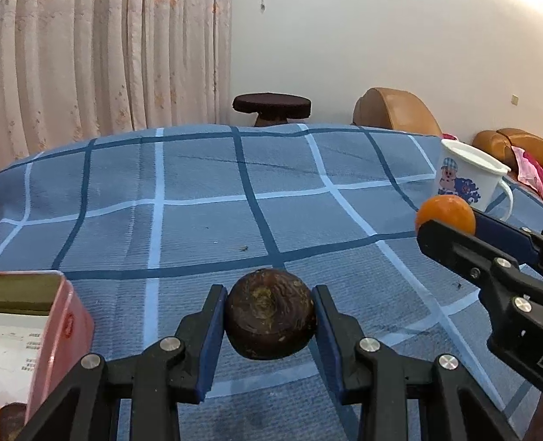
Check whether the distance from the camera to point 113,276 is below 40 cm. Yes
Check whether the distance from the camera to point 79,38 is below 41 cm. No
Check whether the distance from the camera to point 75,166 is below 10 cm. No
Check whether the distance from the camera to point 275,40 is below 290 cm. Yes
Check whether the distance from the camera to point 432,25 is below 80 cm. No
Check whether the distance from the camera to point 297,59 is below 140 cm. No
